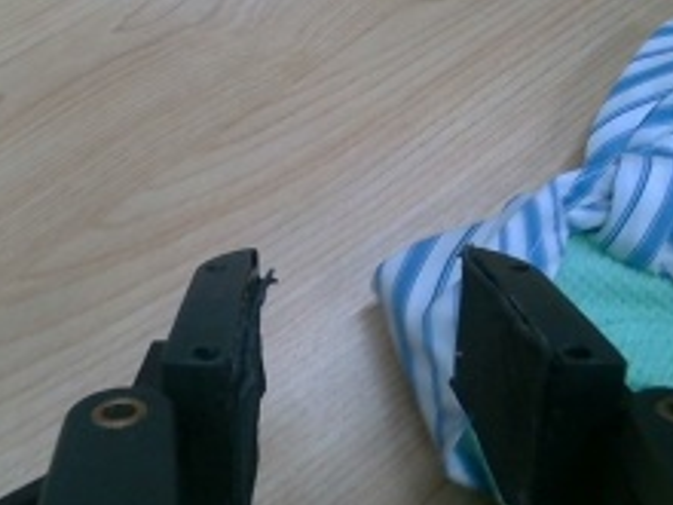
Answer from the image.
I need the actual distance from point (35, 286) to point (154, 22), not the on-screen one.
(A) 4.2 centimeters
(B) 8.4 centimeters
(B)
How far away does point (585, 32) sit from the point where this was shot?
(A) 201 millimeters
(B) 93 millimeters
(A)
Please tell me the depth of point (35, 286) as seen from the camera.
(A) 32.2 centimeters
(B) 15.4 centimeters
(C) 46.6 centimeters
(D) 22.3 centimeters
(B)
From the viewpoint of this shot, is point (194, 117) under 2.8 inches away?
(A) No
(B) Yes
(A)
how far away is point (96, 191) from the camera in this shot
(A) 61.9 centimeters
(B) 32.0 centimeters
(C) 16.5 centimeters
(C)
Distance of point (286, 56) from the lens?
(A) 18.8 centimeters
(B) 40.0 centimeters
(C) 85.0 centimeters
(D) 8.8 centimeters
(A)
